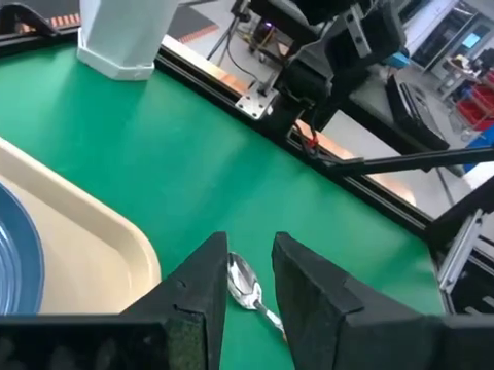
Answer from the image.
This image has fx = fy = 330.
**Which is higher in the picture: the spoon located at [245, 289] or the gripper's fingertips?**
the gripper's fingertips

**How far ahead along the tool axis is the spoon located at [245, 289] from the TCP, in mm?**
194 mm

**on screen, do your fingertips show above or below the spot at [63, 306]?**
above

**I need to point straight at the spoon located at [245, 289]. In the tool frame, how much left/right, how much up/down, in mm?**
16 mm right and 162 mm down

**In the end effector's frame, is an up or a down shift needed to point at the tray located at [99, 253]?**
down

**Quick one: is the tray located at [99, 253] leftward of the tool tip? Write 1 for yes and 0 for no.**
1

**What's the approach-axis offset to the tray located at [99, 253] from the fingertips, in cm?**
17.1 cm

